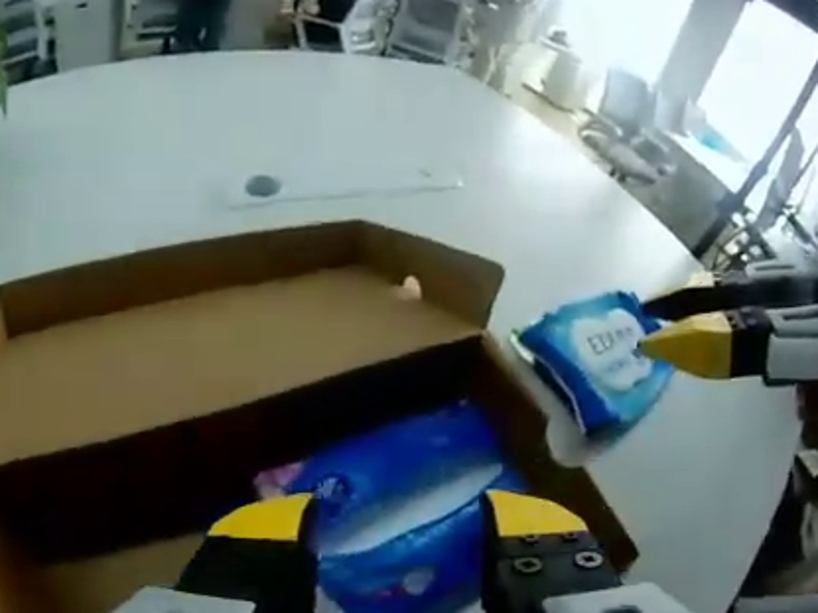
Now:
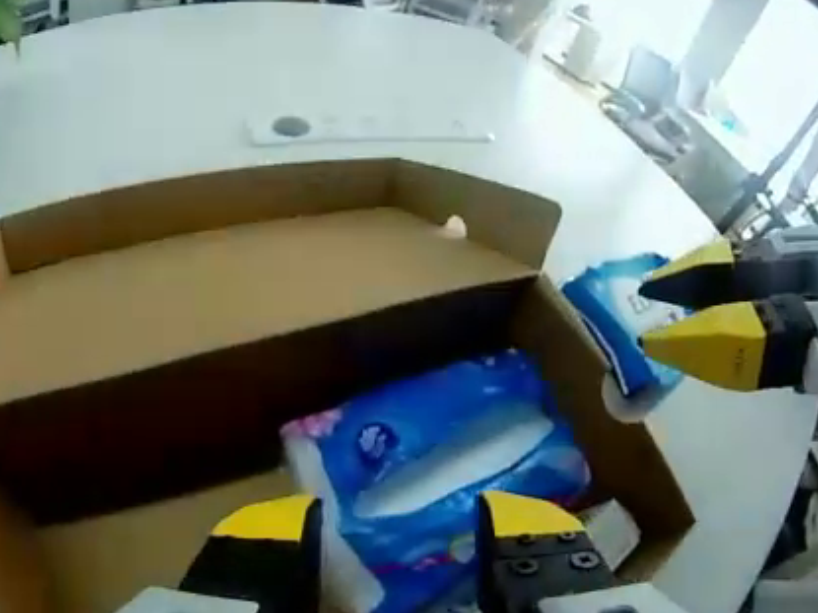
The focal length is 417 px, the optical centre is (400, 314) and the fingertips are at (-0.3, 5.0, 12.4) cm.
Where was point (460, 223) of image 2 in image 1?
[415, 284]
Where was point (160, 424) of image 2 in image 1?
[148, 477]
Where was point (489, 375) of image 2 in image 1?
[440, 427]
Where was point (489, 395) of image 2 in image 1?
[438, 446]
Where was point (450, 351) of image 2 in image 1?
[403, 409]
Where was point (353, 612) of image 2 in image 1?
out of view
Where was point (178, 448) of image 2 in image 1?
[164, 496]
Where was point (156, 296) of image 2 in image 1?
[145, 364]
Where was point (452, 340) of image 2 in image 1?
[405, 398]
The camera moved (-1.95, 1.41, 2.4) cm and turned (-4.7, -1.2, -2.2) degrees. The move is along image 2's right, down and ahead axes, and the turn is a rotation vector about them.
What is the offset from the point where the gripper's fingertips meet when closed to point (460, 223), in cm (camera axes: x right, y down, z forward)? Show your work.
In image 1: (415, 284)
Lens distortion: small
With the camera's turn undone = (415, 284) rotated by (4.7, 1.2, 2.2) degrees = (426, 250)
Disparity in x = 426 - 460 = -34 px
Pixels from centre = 426 - 400 = 26 px
Depth = (focal length * move right - pixels from centre * move ahead) / disparity = (417 * (-1.95) - 26 * 2.4) / (-34) = (-813.15 - 62.4) / (-34) = -875.55 / (-34) = 25.8 cm
Right of the camera = (x - centre x) * depth / focal length = (460 - 400) * 25.8 / 417 = 3.7 cm
Down from the camera = (y - centre y) * depth / focal length = (223 - 314) * 25.8 / 417 = -5.6 cm
From the fingertips = (right, down, depth) - fingertips = (3.7, -5.6, 25.8) - (-0.3, 5.0, 12.4) = (4.0, -10.6, 13.4) cm
Would closing now pinch that exact spot? no
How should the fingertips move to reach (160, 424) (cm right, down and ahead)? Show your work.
In image 1: (148, 477)
Lens distortion: too large to triangulate
Depth by eye ≈ 14.3 cm
Right of the camera ≈ -9.6 cm
Down from the camera ≈ 4.4 cm
From the fingertips = (right, down, depth) - fingertips = (-9.6, 4.4, 14.3) - (-0.3, 5.0, 12.4) = (-9.3, -0.6, 1.9) cm
Would closing now pinch that exact spot? no
